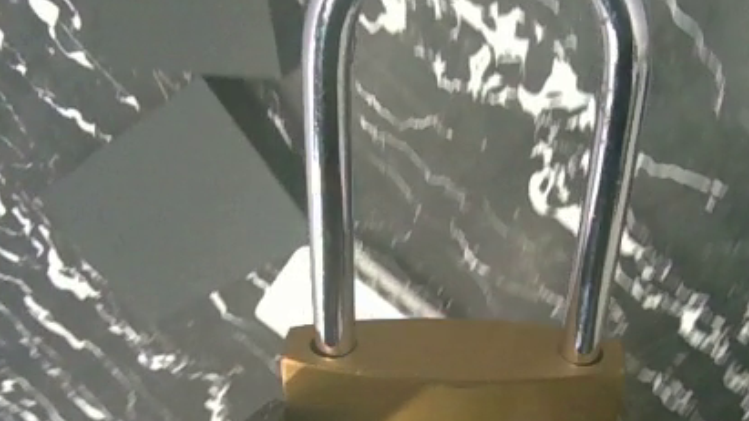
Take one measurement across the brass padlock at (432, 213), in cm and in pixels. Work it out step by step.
Physical size ≈ 4.9 cm
Endpoints: (308, 205), (621, 227)
Size in pixels = √((621 − 308)² + (227 − 205)²) = 314 px
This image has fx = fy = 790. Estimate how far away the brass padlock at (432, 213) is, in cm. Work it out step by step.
Distance = focal length × physical size ÷ size in pixels = 790 × 4.9 ÷ 314 = 12.3 cm
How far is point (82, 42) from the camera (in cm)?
42.0
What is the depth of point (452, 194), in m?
0.404
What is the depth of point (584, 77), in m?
0.349
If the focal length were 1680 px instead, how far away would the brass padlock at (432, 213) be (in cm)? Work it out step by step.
Distance = focal length × physical size ÷ size in pixels = 1680 × 4.9 ÷ 314 = 26.2 cm
